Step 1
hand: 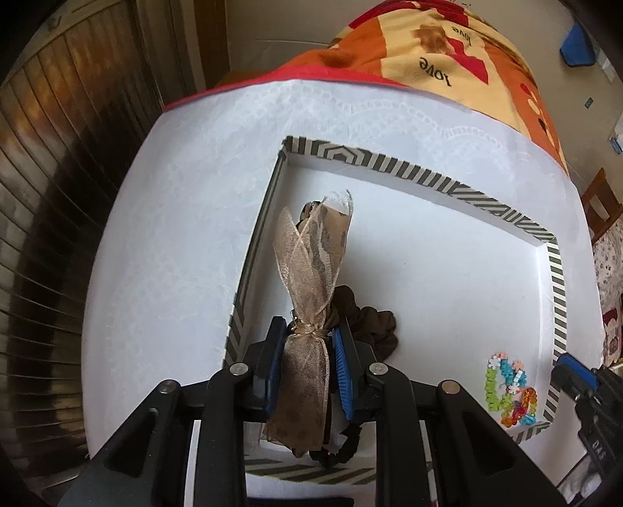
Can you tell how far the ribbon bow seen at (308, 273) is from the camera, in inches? 4.0 inches.
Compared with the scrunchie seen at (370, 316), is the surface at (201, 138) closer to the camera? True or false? False.
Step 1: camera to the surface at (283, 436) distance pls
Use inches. 3.5 inches.
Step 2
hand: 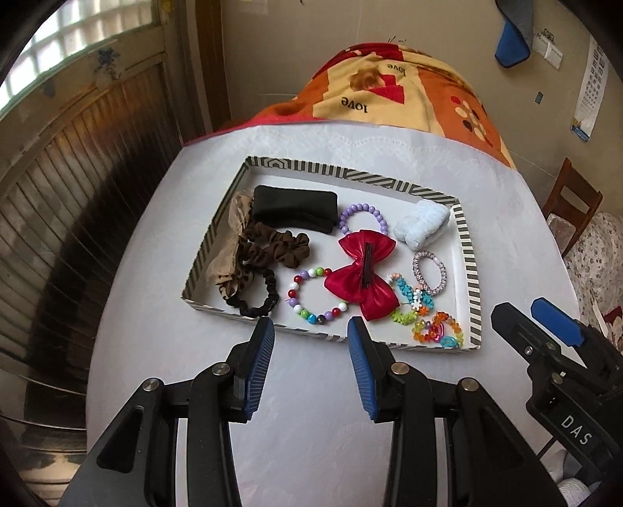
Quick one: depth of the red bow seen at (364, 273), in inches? 10.1 inches.
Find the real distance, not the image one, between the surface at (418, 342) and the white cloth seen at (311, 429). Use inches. 5.9 inches.
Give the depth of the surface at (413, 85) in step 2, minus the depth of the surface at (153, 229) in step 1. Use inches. 9.7 inches.
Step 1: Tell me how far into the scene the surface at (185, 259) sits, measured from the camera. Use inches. 6.5 inches.
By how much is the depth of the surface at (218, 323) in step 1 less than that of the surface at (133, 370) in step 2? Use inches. 1.8 inches.
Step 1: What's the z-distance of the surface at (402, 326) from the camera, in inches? 6.5 inches.
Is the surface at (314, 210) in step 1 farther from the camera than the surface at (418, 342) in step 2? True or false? False.
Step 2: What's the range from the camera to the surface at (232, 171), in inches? 14.0 inches.
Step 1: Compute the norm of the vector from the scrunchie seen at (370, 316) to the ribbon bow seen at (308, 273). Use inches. 2.6 inches.
